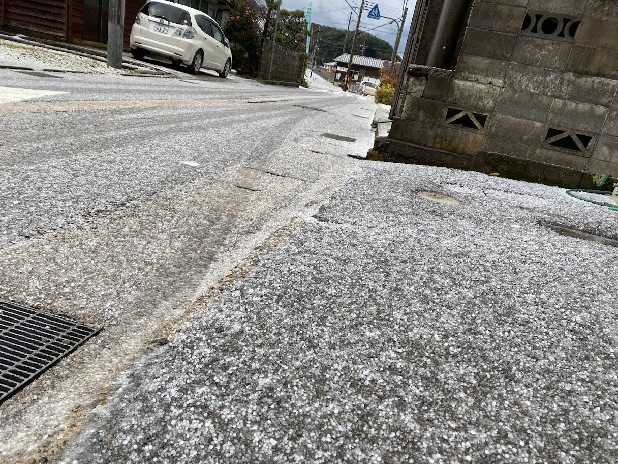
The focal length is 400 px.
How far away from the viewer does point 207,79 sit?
47.4 feet

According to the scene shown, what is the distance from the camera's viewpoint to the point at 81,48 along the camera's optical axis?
43.8ft

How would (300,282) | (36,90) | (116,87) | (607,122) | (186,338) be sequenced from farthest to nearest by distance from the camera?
(116,87) > (36,90) > (607,122) > (300,282) > (186,338)

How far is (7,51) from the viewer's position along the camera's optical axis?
9477mm

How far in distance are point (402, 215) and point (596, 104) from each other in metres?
3.41

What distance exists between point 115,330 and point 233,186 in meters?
2.11

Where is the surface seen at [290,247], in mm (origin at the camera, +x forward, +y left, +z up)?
(2332, 105, -87)

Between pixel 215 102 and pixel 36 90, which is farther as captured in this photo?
pixel 215 102

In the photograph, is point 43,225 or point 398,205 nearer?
point 43,225

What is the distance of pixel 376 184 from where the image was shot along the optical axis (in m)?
4.08

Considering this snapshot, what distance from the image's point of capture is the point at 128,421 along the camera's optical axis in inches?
44.2

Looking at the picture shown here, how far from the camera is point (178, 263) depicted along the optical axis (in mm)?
2090

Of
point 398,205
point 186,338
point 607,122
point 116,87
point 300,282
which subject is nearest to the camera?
point 186,338

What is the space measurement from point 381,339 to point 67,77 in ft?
29.4

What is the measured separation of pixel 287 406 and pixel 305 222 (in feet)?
5.41

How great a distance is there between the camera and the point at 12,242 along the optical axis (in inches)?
76.1

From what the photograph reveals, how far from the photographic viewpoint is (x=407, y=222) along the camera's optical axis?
9.85 ft

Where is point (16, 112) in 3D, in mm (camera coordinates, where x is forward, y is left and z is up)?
(4340, 3181, 1299)

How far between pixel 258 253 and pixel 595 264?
224 cm

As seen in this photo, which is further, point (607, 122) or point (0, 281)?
point (607, 122)

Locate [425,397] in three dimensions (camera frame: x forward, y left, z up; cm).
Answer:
(135, -39, -56)

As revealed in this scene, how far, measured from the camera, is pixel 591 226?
3.61 meters

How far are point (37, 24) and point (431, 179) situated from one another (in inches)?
646
